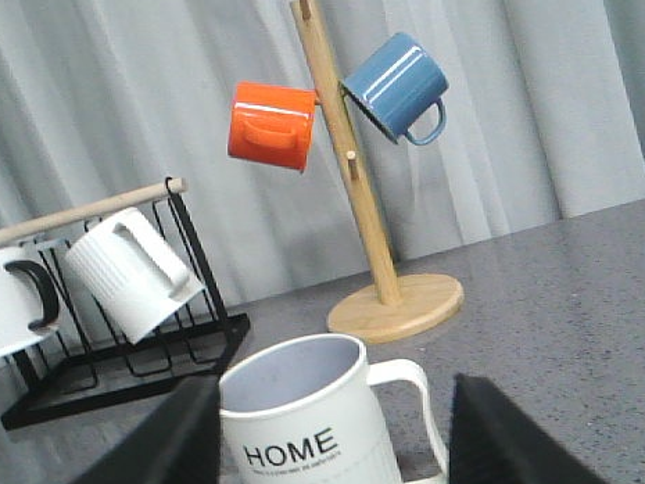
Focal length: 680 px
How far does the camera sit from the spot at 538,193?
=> 757 millimetres
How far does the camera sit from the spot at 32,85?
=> 787 millimetres
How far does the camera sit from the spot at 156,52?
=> 750 millimetres
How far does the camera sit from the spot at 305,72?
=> 725 millimetres
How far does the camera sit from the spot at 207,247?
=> 827 millimetres
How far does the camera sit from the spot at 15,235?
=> 678 millimetres
